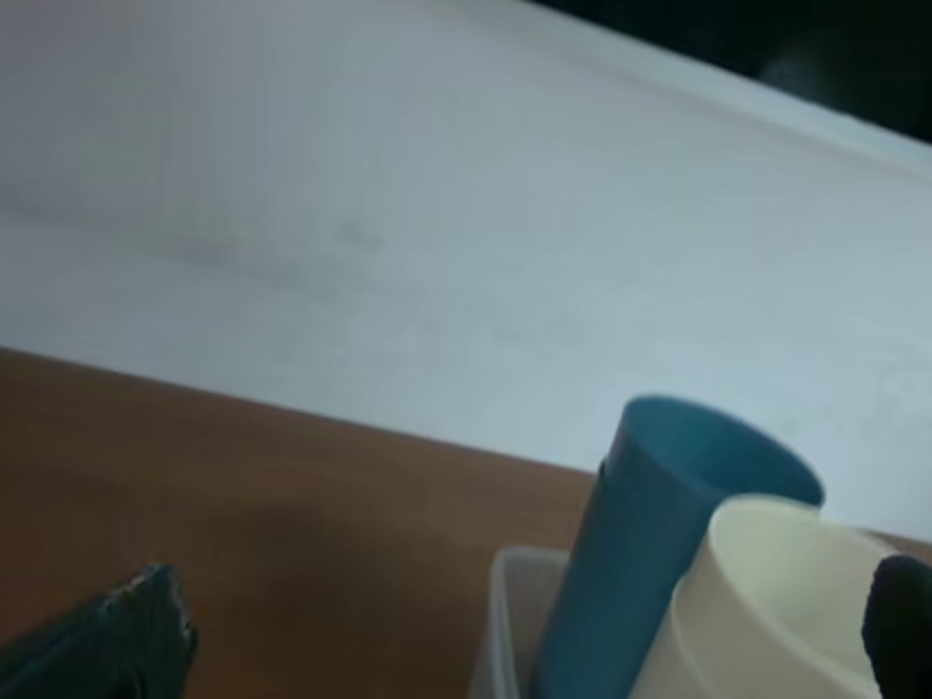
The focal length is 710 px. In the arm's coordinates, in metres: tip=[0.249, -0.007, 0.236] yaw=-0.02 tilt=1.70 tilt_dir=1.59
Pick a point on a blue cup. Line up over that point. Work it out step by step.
Blue cup: at (631, 551)
Where the gripper would land: below the picture
Offset right in the picture ≈ 0.069 m
Offset up in the picture ≈ 0.160 m
Picture right, in the arm's axes = (cos(yaw), sin(yaw)) = (cos(-0.02), sin(-0.02)) = (1.000, -0.020)
Picture up, in the arm's axes = (-sin(yaw), cos(yaw)) = (0.020, 1.000)
Move = offset right × picture right + offset up × picture up = 0.069 × (1.000, -0.020) + 0.160 × (0.020, 1.000) = (0.072, 0.159) m
Goal = tip + move = (0.249, -0.007) + (0.072, 0.159) = (0.321, 0.152) m
Distance to move = √(0.072² + 0.159²) = 0.175 m
Lined up to begin with (within 0.02 m)? 0.175 ≥ 0.02, so no
